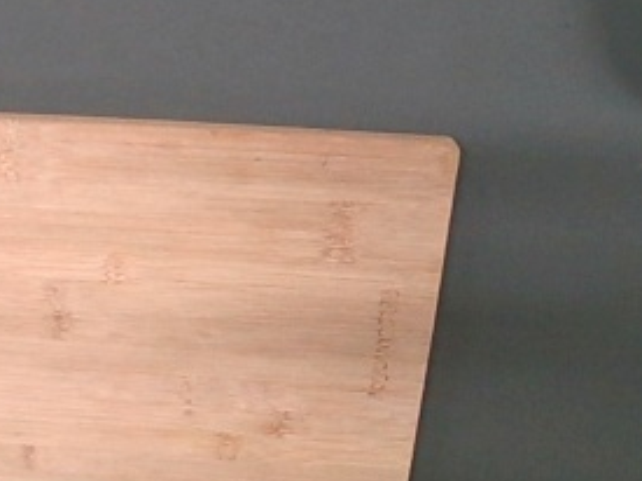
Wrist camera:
range to point (500, 279): 53.2 cm
camera depth of point (367, 80): 48.6 cm
point (500, 279)–the wooden cutting board at (150, 311) distance: 19.8 cm
camera depth of the wooden cutting board at (150, 311): 51.0 cm
spatial distance point (367, 80) to point (428, 358): 16.2 cm
point (421, 75) depth estimate: 48.8 cm
